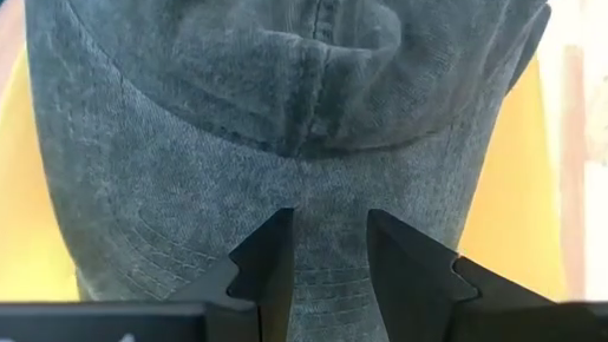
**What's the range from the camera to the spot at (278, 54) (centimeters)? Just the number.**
9.9

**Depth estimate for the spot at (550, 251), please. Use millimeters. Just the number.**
197

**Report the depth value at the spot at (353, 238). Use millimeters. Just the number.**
123

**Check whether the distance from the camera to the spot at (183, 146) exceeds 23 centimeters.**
No.

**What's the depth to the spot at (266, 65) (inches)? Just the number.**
3.9

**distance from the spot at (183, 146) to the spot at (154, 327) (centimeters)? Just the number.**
8.6

